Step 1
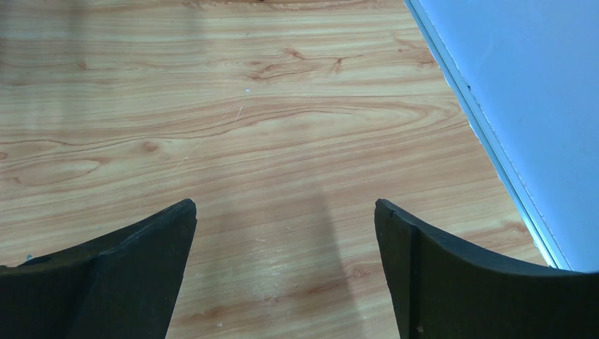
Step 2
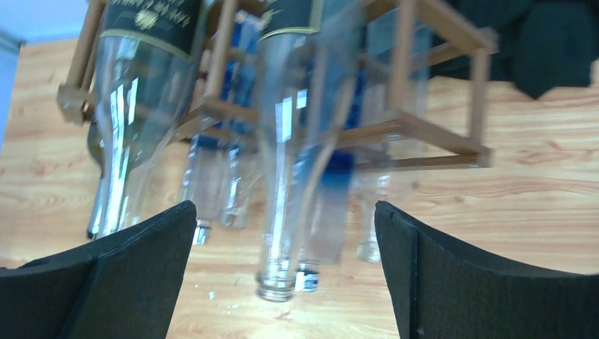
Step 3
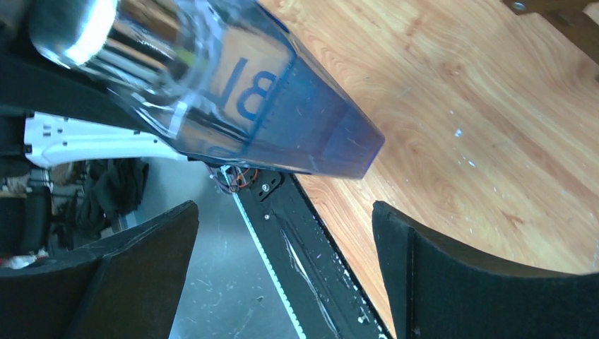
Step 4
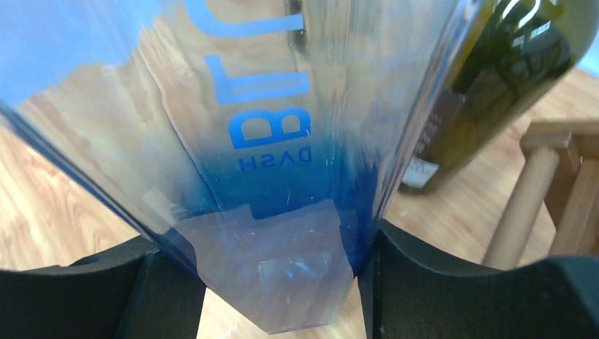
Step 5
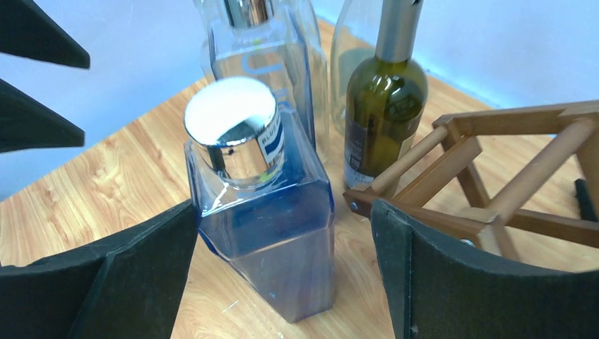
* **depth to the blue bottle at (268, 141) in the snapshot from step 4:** 0.06 m
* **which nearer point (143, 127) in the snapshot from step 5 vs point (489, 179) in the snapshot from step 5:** point (489, 179) in the snapshot from step 5
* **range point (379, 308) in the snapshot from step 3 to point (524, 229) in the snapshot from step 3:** 0.20 m
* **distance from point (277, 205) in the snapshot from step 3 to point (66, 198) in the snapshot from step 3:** 2.80 m
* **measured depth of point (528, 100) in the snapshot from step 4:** 0.16 m
